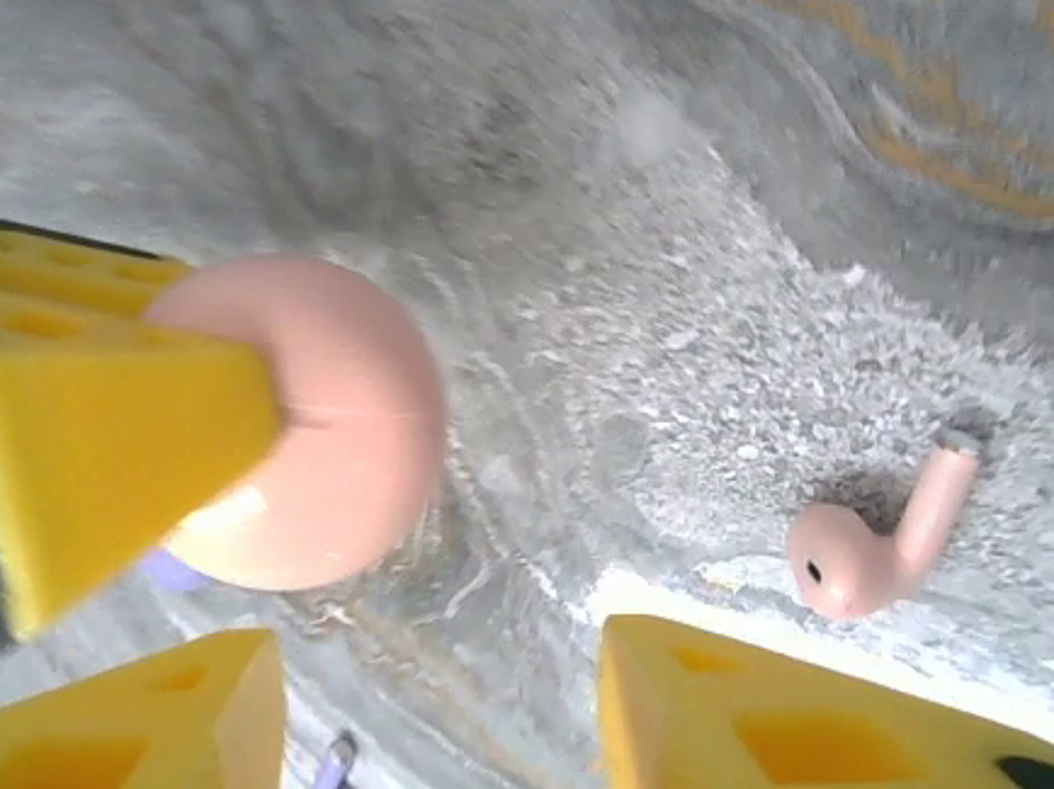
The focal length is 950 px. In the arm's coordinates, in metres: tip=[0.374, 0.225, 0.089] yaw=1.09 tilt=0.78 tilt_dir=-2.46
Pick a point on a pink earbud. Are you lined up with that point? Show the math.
Pink earbud: at (885, 549)
Going straight down, the gripper lands at: (762, 464)
Gap right in the image ≈ 0.020 m
Gap up in the image ≈ -0.006 m
Image right, in the arm's axes = (cos(yaw), sin(yaw)) = (cos(1.09), sin(1.09)) = (0.462, 0.887)
Image up, in the arm's axes = (-sin(yaw), cos(yaw)) = (-0.887, 0.462)
Move = gap right × image right + gap up × image up = 0.020 × (0.462, 0.887) + (-0.006) × (-0.887, 0.462) = (0.015, 0.015) m
New position = tip + move = (0.374, 0.225) + (0.015, 0.015) = (0.389, 0.240) m
Length of the move = √(0.015² + 0.015²) = 0.021 m
Lined up (within 0.02 m)? 0.021 ≥ 0.02, so no
